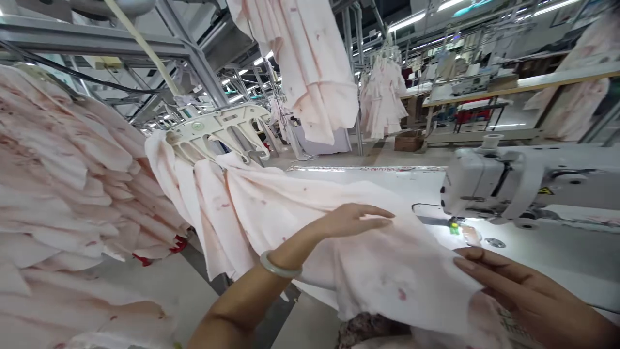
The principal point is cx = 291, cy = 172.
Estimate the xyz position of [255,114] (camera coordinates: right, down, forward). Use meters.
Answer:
(-0.065, -0.141, 0.275)

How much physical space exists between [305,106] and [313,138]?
0.18m

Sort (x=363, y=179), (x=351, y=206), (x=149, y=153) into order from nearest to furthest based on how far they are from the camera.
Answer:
(x=351, y=206), (x=149, y=153), (x=363, y=179)

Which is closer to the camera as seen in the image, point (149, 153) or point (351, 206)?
point (351, 206)

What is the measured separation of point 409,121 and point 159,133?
4.17 m

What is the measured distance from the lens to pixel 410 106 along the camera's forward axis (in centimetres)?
278.8

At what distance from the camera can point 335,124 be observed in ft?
2.03

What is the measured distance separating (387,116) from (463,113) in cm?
146.5

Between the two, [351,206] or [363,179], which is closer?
[351,206]

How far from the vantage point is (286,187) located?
16.13 inches

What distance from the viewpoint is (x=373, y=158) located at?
2.34 meters

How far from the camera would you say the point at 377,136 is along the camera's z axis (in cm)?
217.7

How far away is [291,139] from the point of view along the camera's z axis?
110.17 inches

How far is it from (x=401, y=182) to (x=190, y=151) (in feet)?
1.98

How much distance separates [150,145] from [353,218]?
0.42 m

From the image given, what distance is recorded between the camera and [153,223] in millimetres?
658

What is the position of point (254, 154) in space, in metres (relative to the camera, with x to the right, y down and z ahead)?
(-0.080, -0.055, 0.324)

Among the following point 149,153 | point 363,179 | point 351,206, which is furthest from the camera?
point 363,179

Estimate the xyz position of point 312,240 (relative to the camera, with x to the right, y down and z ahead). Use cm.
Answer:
(3.5, 14.3, 24.3)

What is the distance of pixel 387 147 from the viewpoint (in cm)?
247.6

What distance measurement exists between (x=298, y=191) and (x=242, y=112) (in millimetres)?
286

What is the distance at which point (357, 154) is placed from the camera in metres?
2.65
